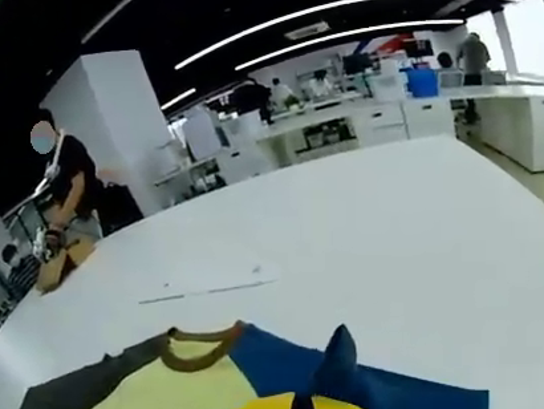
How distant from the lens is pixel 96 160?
104.17 inches

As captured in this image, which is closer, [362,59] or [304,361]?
[304,361]

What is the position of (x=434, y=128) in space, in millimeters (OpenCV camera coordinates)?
(1214, -650, 1866)

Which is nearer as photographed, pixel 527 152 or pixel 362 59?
pixel 527 152

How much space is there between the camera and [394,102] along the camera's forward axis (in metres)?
1.89

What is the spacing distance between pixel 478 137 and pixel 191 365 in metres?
3.85

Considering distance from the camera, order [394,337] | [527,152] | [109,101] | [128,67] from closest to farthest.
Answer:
[394,337] → [527,152] → [109,101] → [128,67]

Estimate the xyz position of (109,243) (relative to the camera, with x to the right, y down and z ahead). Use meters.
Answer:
(-0.728, 0.138, 1.101)

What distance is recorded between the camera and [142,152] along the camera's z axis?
2.87 m

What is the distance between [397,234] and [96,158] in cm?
315.1

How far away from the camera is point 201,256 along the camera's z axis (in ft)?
1.83

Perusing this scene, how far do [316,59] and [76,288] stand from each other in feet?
18.81

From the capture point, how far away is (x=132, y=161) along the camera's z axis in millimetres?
2698

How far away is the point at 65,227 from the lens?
46.90 inches

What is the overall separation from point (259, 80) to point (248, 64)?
42.4cm

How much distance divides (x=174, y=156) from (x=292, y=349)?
8.726ft

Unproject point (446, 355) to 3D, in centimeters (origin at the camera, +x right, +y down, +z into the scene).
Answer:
(14.8, 12.1, 17.8)

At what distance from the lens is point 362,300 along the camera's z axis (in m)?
0.28

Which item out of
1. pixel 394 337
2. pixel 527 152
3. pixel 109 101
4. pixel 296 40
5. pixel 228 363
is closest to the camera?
pixel 394 337

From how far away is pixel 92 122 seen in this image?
8.292 feet

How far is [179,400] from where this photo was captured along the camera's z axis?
0.22 meters

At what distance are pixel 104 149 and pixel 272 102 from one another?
3.47m

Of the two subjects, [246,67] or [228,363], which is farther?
[246,67]
